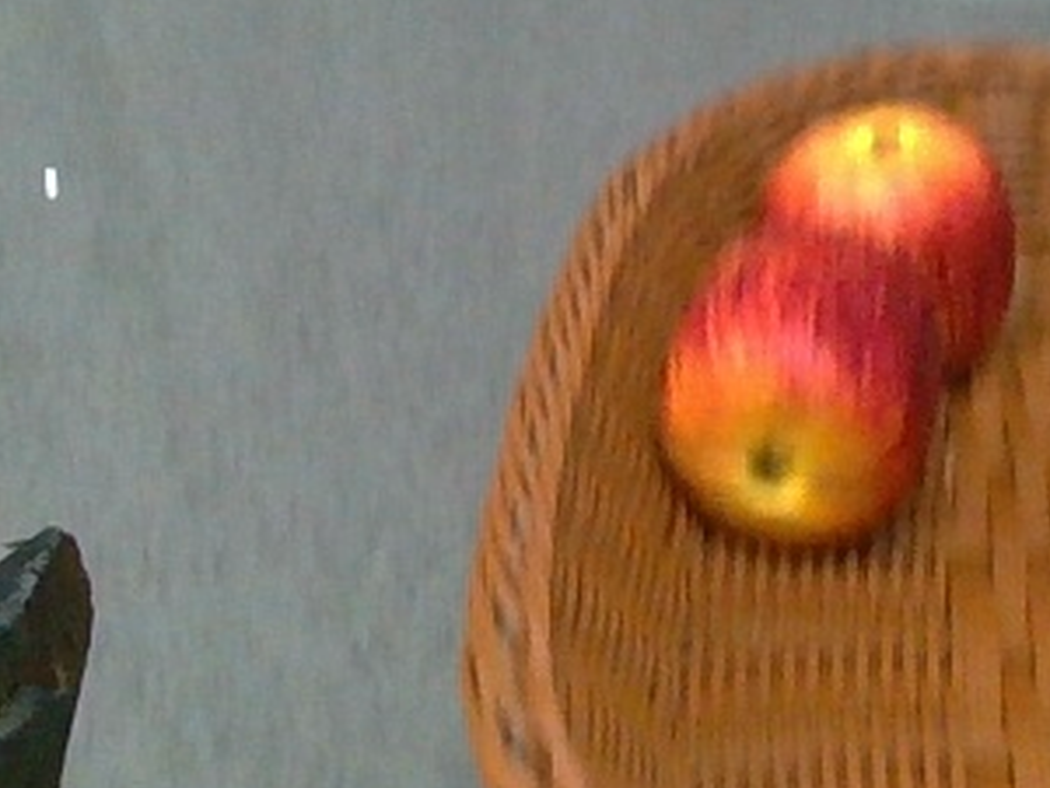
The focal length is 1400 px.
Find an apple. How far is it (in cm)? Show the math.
Position in the image: (799, 358)
Edges: (772, 536), (832, 237)
Span in pixels = sqrt((832 - 772)^2 + (536 - 237)^2) = 305 px
True span: about 7.0 cm
Depth = focal length * true span / span in pixels = 1400 * 7.0 / 305 = 32.1 cm
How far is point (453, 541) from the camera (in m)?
0.359
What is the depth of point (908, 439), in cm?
30.7
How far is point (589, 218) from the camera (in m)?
0.363
